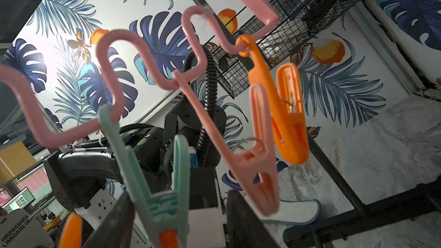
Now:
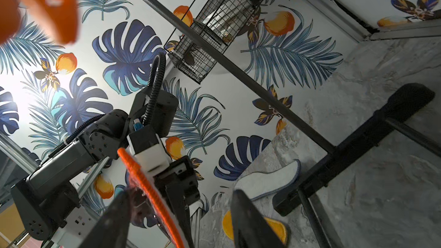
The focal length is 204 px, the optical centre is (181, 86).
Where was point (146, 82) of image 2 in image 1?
[175, 78]
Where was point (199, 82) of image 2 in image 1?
[233, 96]
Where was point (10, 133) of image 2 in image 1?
[36, 92]
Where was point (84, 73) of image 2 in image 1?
[116, 53]
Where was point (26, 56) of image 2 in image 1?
[62, 23]
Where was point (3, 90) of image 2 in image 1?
[35, 50]
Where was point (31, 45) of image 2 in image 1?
[69, 12]
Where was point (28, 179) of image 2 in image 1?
[60, 157]
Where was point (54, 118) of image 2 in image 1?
[79, 89]
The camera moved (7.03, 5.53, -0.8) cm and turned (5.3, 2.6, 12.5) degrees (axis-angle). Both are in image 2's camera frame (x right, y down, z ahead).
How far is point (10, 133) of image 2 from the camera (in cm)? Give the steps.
Same point in image 1: (36, 92)
Lens distortion: small
Corrected for the turn = (36, 92) rotated by (-5.3, -2.6, -12.5) degrees = (27, 145)
Disparity in x = 27 − 10 = 17 px
Pixels from centre = 27 − 181 = -154 px
Depth = (focal length × move right − pixels from centre × move ahead) ÷ disparity = (204 × 7.03 − (-154) × (-0.8)) ÷ 17 = (1434.12 − 123.2) ÷ 17 = 1310.92 ÷ 17 = 77.1 cm
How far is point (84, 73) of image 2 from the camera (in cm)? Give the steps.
Same point in image 1: (116, 53)
Lens distortion: small
Corrected for the turn = (116, 53) rotated by (-5.3, -2.6, -12.5) degrees = (103, 88)
Disparity in x = 103 − 84 = 19 px
Pixels from centre = 103 − 181 = -78 px
Depth = (focal length × move right − pixels from centre × move ahead) ÷ disparity = (204 × 7.03 − (-78) × (-0.8)) ÷ 19 = (1434.12 − 62.4) ÷ 19 = 1371.72 ÷ 19 = 72.2 cm
